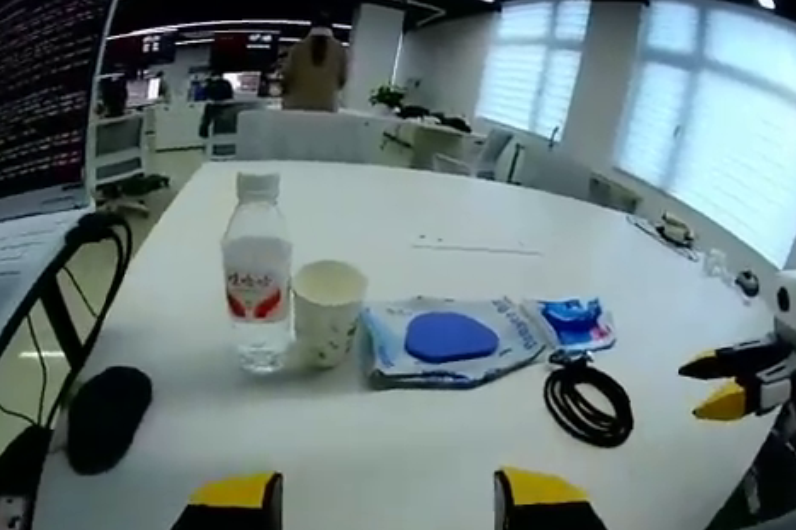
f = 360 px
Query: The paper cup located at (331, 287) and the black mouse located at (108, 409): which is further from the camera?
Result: the paper cup
